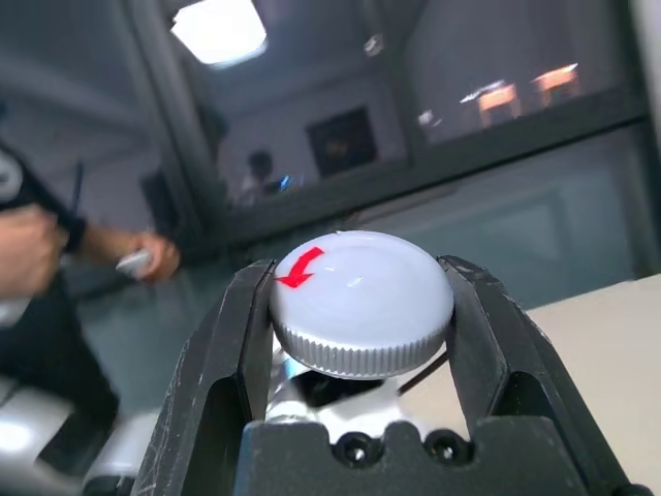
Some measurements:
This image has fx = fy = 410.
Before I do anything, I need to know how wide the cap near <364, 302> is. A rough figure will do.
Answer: approx. 5 cm
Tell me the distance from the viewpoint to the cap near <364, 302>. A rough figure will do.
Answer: approx. 12 cm
